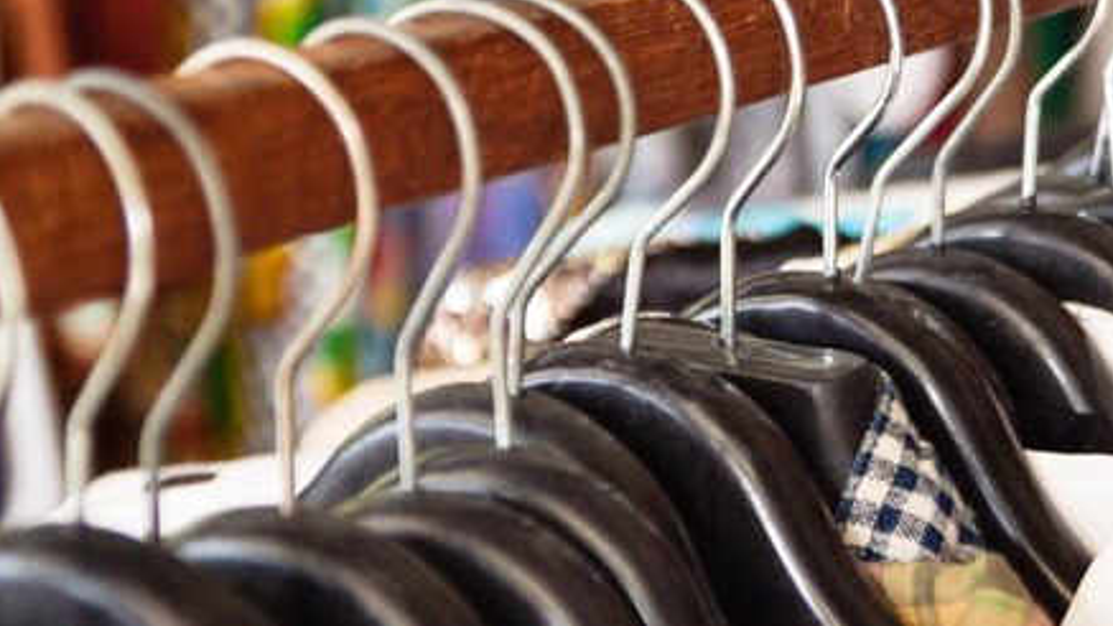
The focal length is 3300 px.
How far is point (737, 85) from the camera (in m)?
0.797
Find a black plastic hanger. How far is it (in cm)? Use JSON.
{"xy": [1101, 245], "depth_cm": 86.9}
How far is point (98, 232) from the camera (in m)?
0.699
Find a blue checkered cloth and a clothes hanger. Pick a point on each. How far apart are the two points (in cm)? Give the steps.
Blue checkered cloth: at (902, 494), depth ≈ 80.5 cm
Clothes hanger: at (928, 357), depth ≈ 82.1 cm
Offset in the image plane ≈ 3.3 cm
Depth offset = 82.1 − 80.5 = 1.6 cm
Total distance = √(offset in the image plane² + depth offset²) = √(3.3² + 1.6²) = 3.7 cm
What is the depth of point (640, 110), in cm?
78.3
